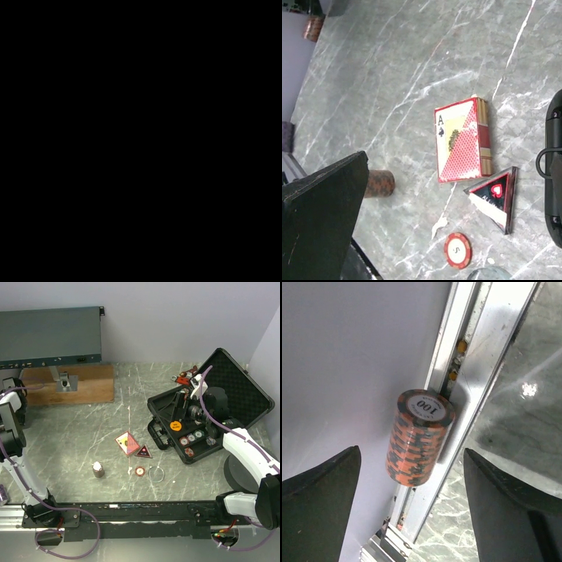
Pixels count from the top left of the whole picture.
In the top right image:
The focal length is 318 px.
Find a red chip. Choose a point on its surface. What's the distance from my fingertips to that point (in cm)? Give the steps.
Where the fingertips would meet: pixel (458, 160), depth ~ 14.9 cm
Red chip: pixel (457, 250), depth ~ 36.5 cm
Forward = object depth - fingertip depth = 36.5 - 14.9 = 21.6 cm
Right of the fingertips ~ -0.9 cm
Down from the fingertips ~ 13.1 cm
Distance = sqrt(forward**2 + right**2 + down**2) = sqrt(21.6**2 + (-0.9)**2 + 13.1**2) = 25.3 cm
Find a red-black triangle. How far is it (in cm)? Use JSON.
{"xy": [494, 195], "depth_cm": 34.0}
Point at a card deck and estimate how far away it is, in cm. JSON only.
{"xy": [462, 140], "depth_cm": 36.2}
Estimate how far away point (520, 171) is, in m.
0.33
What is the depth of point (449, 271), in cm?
37.0
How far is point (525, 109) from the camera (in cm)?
34.2
